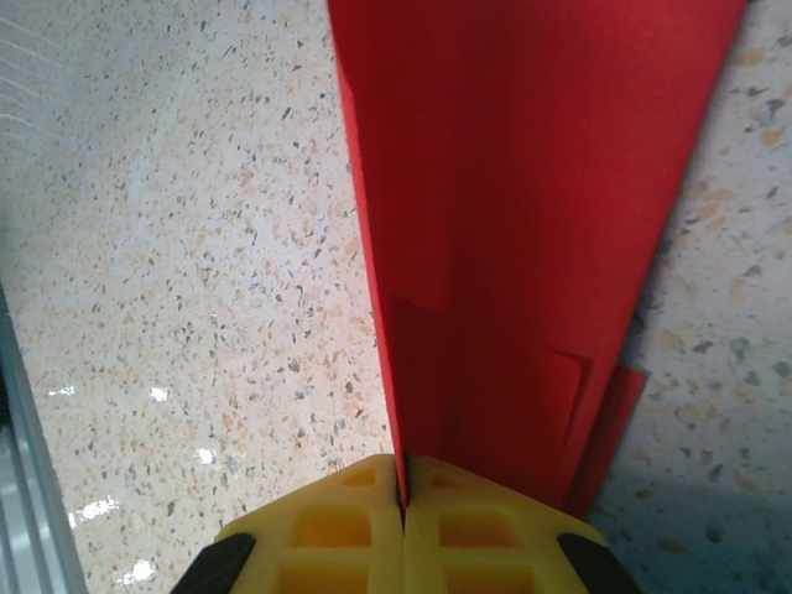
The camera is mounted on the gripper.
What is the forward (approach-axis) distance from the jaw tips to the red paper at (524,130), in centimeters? 3.4 centimeters.
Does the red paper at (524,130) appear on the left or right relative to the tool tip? Right.
